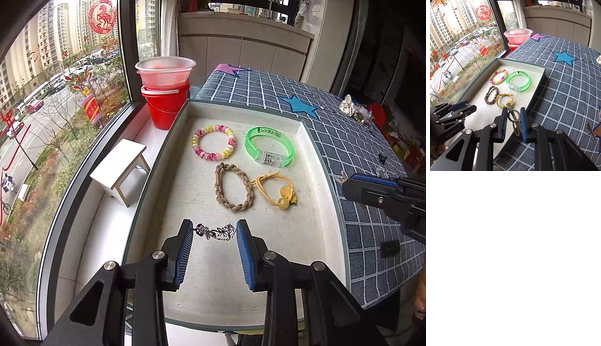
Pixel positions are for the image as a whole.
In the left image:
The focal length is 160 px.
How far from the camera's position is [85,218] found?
632 millimetres

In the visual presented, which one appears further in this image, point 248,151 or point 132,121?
point 132,121

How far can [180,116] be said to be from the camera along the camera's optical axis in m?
0.223

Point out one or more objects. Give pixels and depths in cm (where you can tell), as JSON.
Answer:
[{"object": "pink-and-yellow spiral tie", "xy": [214, 145]}, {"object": "pale tray", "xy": [175, 202], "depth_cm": 17.6}, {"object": "red bucket", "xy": [165, 107], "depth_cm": 95.5}, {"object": "silver filigree ornament", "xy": [216, 232], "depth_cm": 12.5}, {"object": "green translucent bangle", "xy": [270, 147]}, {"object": "brown braided band", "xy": [233, 187]}]

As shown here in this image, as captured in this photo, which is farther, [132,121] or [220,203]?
[132,121]

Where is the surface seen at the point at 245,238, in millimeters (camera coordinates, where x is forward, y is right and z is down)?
(95, 19, 35)

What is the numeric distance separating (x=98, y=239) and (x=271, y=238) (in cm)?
83.5

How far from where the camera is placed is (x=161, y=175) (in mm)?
177

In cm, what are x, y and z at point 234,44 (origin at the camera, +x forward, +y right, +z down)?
(100.9, 16.0, -115.4)

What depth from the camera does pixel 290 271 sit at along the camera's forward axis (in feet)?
0.213

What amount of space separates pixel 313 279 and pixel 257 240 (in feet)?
0.144

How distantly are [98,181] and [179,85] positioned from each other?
28.68 inches

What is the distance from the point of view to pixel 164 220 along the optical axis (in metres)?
0.163

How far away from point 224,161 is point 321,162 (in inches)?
5.38

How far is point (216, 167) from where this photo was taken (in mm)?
196

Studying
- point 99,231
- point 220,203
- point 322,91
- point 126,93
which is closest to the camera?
point 220,203

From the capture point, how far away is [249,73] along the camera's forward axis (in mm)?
493

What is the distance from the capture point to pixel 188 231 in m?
0.110
